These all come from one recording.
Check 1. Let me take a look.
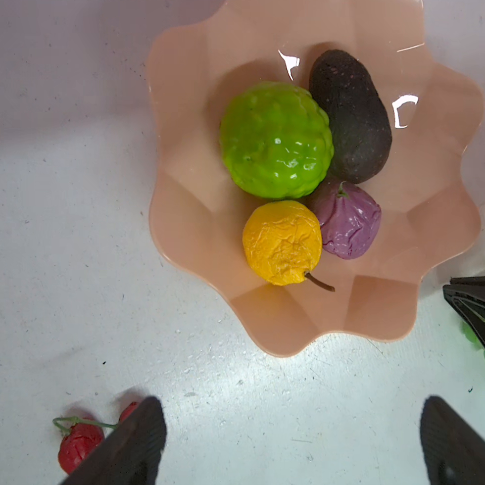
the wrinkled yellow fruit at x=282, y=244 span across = 5.0 centimeters
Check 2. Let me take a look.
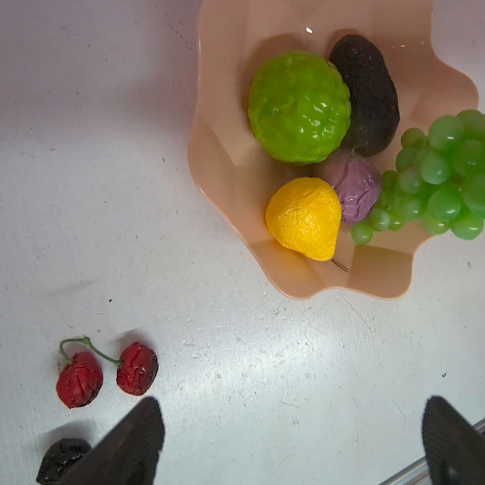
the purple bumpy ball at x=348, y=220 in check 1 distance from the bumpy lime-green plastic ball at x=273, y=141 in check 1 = 7.4 centimeters
